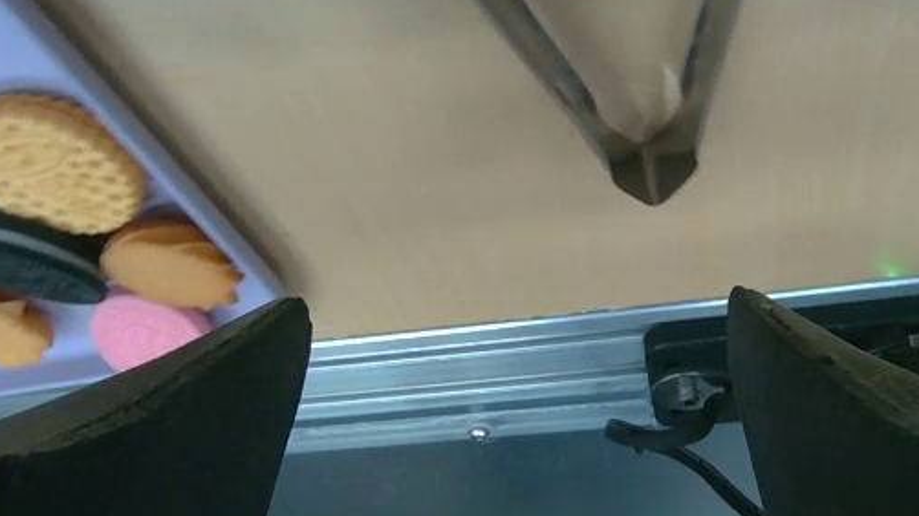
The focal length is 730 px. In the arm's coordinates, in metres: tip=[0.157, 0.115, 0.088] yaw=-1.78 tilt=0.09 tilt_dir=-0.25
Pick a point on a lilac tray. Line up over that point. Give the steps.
Lilac tray: pixel (8, 48)
Where the gripper would land: (520, 103)
Gap right in the picture ~ -0.130 m
Gap up in the picture ~ 0.022 m
Picture right, in the arm's axes = (cos(yaw), sin(yaw)) = (cos(-1.78), sin(-1.78)) = (-0.208, -0.978)
Picture up, in the arm's axes = (-sin(yaw), cos(yaw)) = (0.978, -0.208)
Move = gap right * picture right + gap up * picture up = -0.130 * (-0.208, -0.978) + 0.022 * (0.978, -0.208) = (0.049, 0.123) m
Goal = tip + move = (0.157, 0.115) + (0.049, 0.123) = (0.206, 0.238) m
Distance to move = sqrt(0.049**2 + 0.123**2) = 0.132 m
Lined up already (within 0.02 m)? 0.132 >= 0.02, so no
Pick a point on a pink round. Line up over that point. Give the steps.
Pink round: pixel (132, 330)
Where the gripper would land: (520, 103)
Gap right in the picture ~ -0.143 m
Gap up in the picture ~ -0.091 m
Picture right, in the arm's axes = (cos(yaw), sin(yaw)) = (cos(-1.78), sin(-1.78)) = (-0.208, -0.978)
Picture up, in the arm's axes = (-sin(yaw), cos(yaw)) = (0.978, -0.208)
Move = gap right * picture right + gap up * picture up = -0.143 * (-0.208, -0.978) + (-0.091) * (0.978, -0.208) = (-0.059, 0.159) m
Goal = tip + move = (0.157, 0.115) + (-0.059, 0.159) = (0.098, 0.274) m
Distance to move = sqrt((-0.059)**2 + 0.159**2) = 0.170 m
Lined up already (within 0.02 m)? 0.170 >= 0.02, so no
